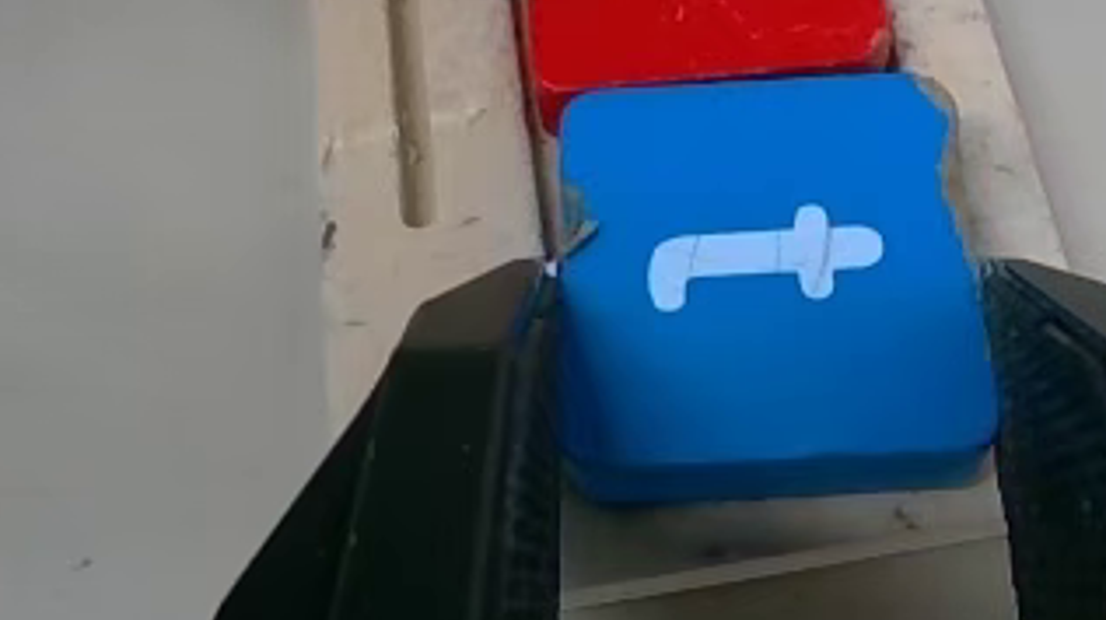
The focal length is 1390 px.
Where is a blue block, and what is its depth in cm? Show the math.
Location: (789, 355)
Endpoints: (762, 80), (784, 493)
Size in the image = sqrt((784 - 762)**2 + (493 - 80)**2) = 414 px
Physical size ~ 3.0 cm
Depth = focal length * physical size / size in the image = 1390 * 3.0 / 414 = 10.1 cm
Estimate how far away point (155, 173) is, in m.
0.121
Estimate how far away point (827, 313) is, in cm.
9.4
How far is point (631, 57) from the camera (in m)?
0.112
